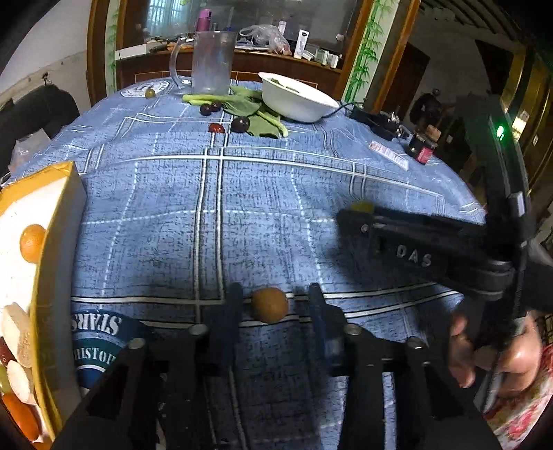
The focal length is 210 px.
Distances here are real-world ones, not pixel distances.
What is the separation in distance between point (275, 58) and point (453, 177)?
35.03 inches

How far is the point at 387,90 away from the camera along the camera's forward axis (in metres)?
0.87

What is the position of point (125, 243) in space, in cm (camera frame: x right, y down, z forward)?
(-10.9, 0.8, 12.7)

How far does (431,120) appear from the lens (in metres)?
2.16

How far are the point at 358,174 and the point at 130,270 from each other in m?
0.24

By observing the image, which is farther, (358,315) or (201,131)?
(201,131)

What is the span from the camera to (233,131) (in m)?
0.26

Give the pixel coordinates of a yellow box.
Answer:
(52, 263)

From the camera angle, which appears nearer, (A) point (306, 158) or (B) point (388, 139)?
(A) point (306, 158)

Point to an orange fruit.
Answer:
(31,243)

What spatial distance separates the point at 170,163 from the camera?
182 millimetres

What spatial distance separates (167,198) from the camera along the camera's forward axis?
0.16m

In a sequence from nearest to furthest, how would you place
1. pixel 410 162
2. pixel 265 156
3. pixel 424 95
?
1. pixel 265 156
2. pixel 410 162
3. pixel 424 95

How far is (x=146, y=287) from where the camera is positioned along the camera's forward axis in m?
0.11

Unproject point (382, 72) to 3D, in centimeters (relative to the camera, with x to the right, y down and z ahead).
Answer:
(60.4, -90.7, 82.8)

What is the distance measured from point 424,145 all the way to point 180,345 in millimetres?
506

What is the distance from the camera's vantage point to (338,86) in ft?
2.87

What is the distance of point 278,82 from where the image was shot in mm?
320

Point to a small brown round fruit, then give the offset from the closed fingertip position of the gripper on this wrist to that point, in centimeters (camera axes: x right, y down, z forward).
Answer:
(269, 304), offset (-0.3, 0.3, -2.2)

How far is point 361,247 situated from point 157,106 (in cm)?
39.9
